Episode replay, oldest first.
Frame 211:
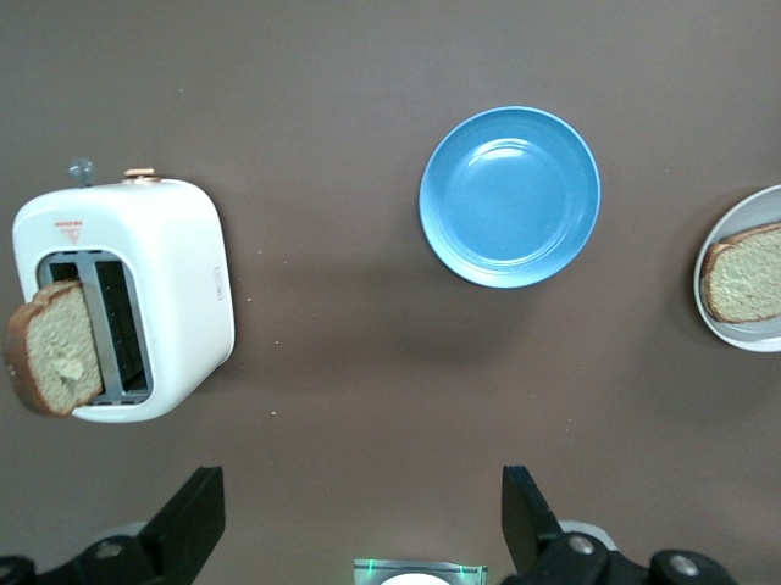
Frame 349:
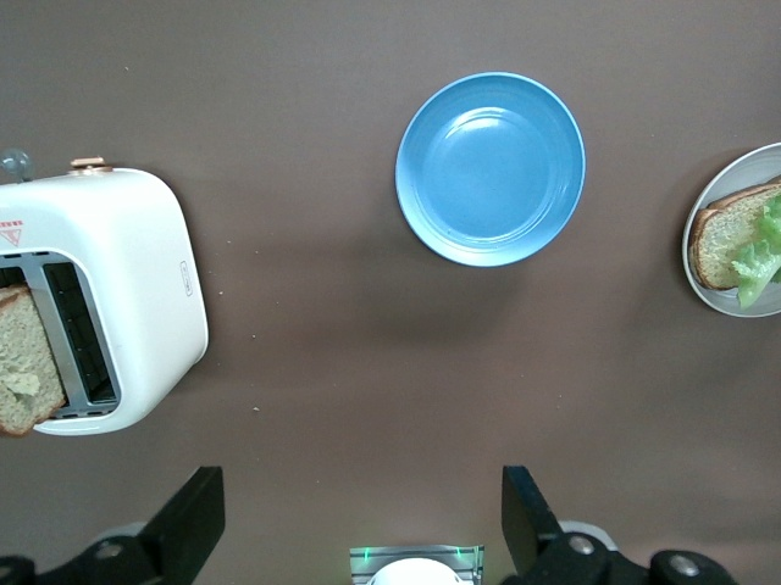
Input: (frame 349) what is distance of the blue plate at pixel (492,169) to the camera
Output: Roughly 51.0 centimeters
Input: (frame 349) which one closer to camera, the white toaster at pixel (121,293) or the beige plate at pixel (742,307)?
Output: The white toaster
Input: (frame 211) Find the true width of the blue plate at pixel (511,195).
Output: Roughly 19.9 centimeters
